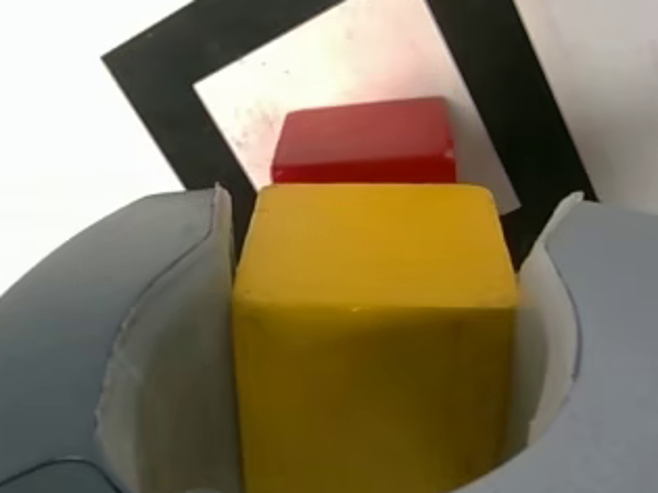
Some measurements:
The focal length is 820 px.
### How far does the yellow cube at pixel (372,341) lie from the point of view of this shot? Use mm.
111mm

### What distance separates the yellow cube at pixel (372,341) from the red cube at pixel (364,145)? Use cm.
8.2cm

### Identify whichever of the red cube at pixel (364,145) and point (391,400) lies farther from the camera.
the red cube at pixel (364,145)

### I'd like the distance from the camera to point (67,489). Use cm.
7.0cm

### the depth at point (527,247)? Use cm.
23.0cm

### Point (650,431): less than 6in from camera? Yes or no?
yes

